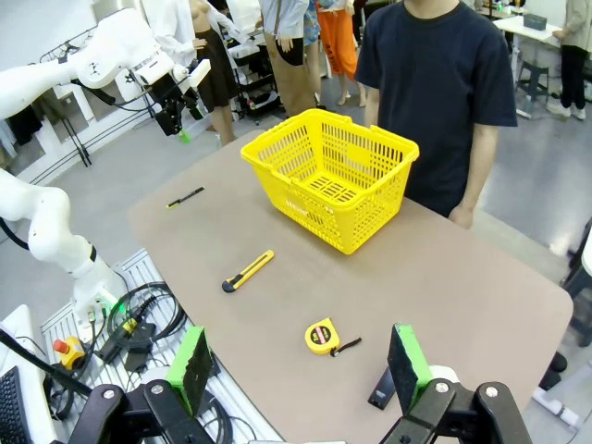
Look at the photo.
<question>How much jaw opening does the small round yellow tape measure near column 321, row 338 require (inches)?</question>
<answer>Maybe 2.4 in.</answer>
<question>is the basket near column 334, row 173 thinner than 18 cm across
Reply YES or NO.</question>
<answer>NO</answer>
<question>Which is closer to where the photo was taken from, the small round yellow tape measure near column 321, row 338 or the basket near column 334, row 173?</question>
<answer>The small round yellow tape measure is nearer the lens.</answer>
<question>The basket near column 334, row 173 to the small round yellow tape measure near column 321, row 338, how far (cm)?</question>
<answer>Roughly 49.2 cm in a straight line.</answer>
